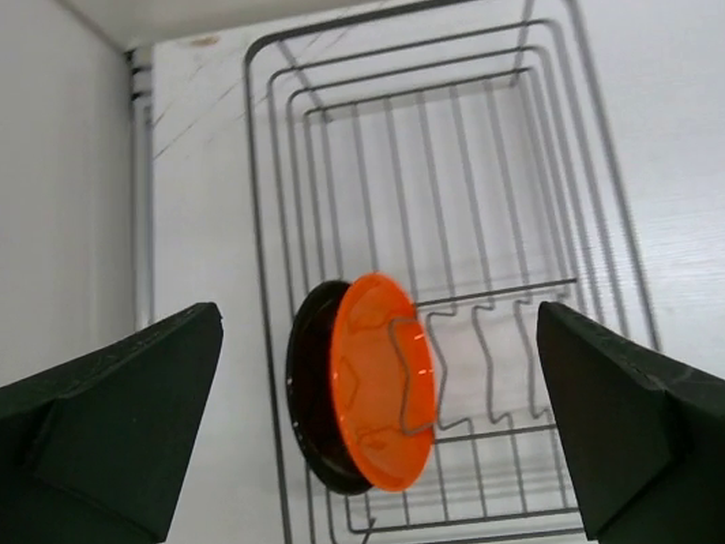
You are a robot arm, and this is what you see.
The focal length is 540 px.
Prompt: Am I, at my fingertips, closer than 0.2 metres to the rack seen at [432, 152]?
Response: No

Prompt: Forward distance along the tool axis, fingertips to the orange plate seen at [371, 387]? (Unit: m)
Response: That'd be 0.072 metres.

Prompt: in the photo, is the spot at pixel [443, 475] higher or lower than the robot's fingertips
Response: In the photo, the spot at pixel [443, 475] appears lower than the robot's fingertips.

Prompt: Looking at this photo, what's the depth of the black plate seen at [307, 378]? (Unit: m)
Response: That's 0.325 metres.

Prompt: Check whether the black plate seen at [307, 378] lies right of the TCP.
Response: No

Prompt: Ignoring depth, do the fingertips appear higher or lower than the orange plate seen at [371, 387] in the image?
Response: The fingertips are higher in the image.

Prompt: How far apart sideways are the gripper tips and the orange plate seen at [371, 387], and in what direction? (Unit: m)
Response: About 0.010 metres to the left.

